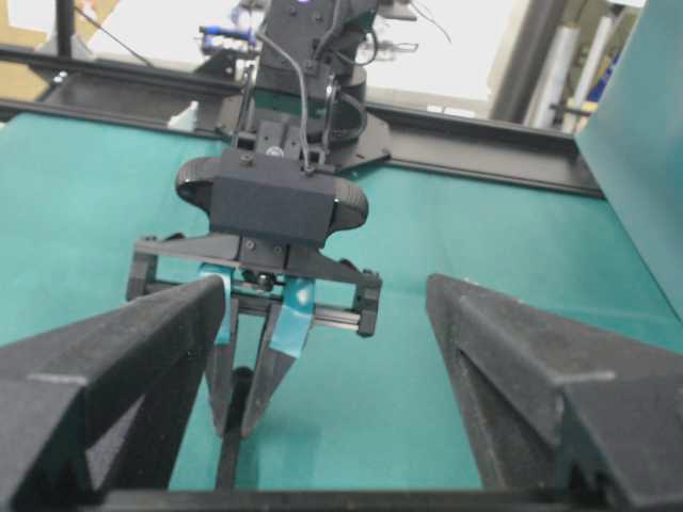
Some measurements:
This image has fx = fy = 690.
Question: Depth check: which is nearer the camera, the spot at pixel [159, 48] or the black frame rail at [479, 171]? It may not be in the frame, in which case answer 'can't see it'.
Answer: Of the spot at pixel [159, 48] and the black frame rail at [479, 171], nearest the camera position is the black frame rail at [479, 171].

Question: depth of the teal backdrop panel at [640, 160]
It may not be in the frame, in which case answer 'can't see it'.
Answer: The z-distance from the camera to the teal backdrop panel at [640, 160] is 78.8cm.

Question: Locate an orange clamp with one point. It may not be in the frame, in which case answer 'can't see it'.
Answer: can't see it

